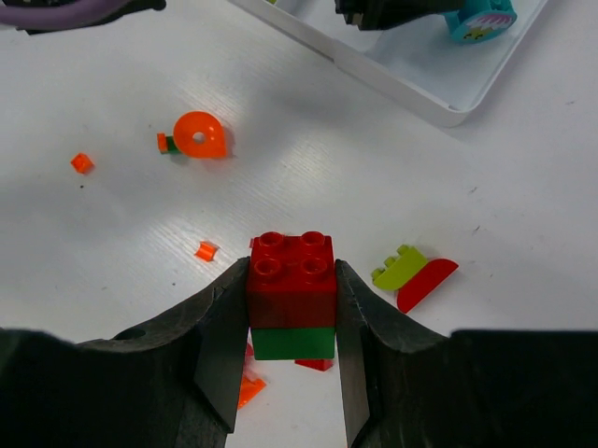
Say which is nearer to the lens: pixel 508,117 or pixel 135,340.
Options: pixel 135,340 | pixel 508,117
=> pixel 135,340
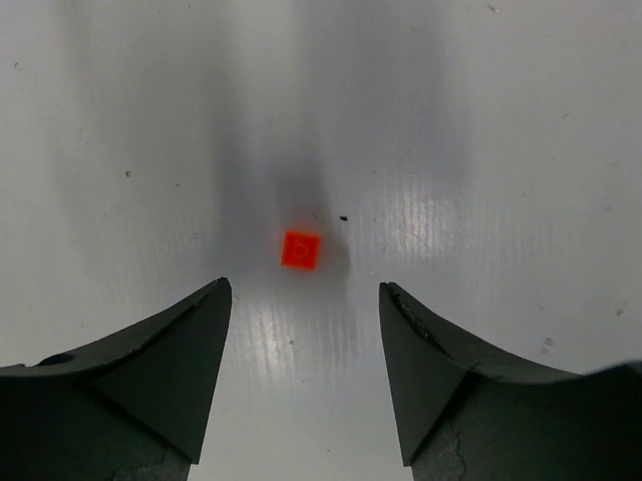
Say which is nearer to the lens: pixel 346,454 or pixel 210,383.
Options: pixel 346,454 | pixel 210,383
=> pixel 210,383
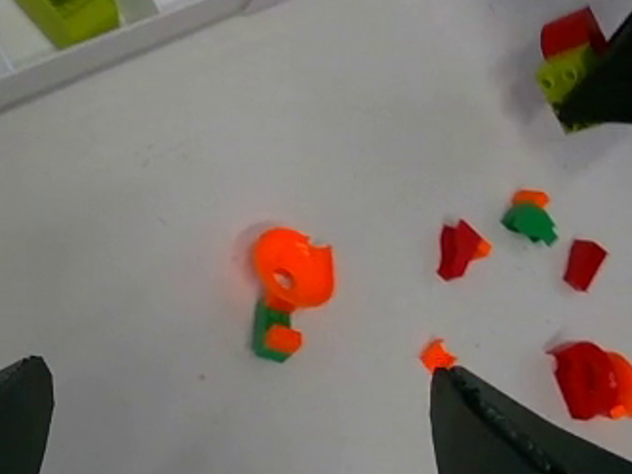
Say which is nearer to the lens: pixel 14,59 or pixel 429,149.
Options: pixel 429,149 | pixel 14,59
=> pixel 14,59
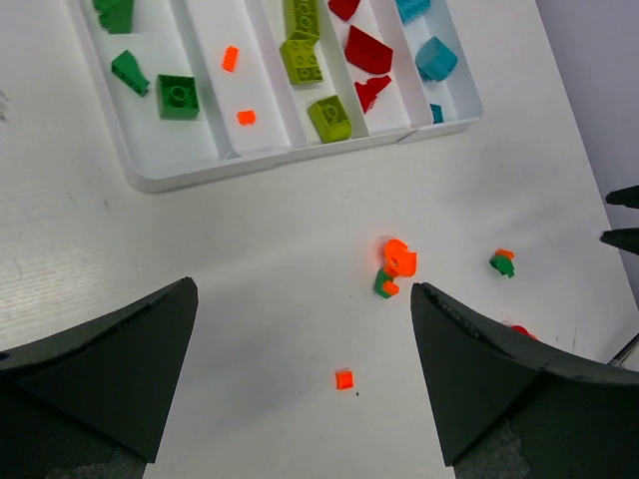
Say which is nearer to the lens: pixel 444,266 or pixel 574,332.
Options: pixel 574,332 | pixel 444,266
=> pixel 444,266
